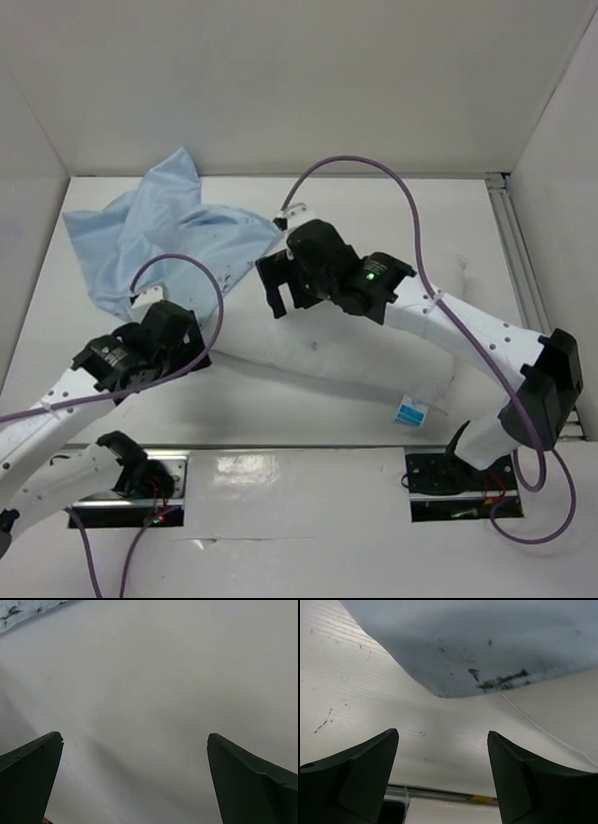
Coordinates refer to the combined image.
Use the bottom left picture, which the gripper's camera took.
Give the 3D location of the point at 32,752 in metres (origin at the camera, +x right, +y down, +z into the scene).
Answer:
(-0.051, 0.018, 0.111)

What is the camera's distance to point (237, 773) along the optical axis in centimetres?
10.3

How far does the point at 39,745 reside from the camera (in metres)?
0.119

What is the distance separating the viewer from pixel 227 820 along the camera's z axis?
0.381 ft

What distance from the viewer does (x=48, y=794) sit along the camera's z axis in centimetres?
13.1

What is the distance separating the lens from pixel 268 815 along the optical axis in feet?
0.259

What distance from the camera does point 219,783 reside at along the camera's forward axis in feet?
0.421

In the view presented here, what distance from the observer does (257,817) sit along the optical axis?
0.281ft

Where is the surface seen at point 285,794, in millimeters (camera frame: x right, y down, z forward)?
(37, 22, 70)

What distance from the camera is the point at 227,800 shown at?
0.117 metres

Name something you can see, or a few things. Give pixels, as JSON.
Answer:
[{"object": "plump white rectangular fabric pillow", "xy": [189, 668]}]
